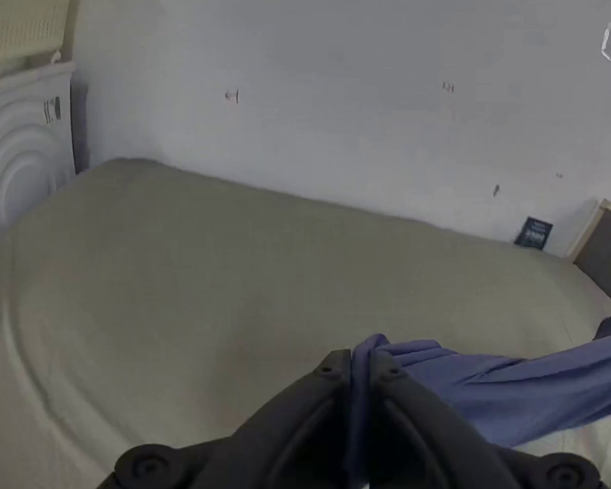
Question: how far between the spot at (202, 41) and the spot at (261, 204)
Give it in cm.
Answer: 55.0 centimetres

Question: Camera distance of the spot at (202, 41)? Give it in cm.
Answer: 72.0 centimetres

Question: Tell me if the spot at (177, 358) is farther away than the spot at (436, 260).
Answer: No

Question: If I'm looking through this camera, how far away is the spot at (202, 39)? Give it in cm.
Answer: 71.8 centimetres

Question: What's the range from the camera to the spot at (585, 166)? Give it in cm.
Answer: 78.0 centimetres

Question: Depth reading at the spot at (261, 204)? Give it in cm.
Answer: 83.4 centimetres

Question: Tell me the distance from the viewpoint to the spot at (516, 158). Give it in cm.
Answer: 82.1 centimetres

